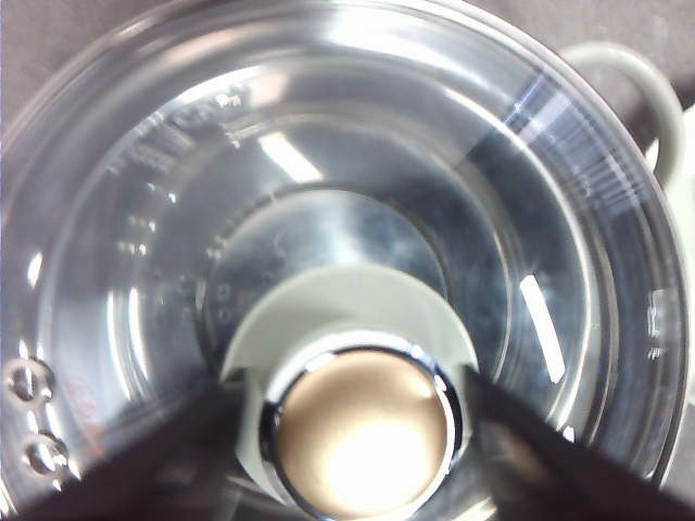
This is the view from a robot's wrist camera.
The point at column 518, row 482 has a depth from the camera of 0.08 m.
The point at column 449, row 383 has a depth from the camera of 0.11 m.
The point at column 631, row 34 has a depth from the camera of 0.31 m.
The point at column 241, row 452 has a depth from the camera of 0.10 m.
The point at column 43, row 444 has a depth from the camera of 0.17 m.
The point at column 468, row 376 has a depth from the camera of 0.12 m.
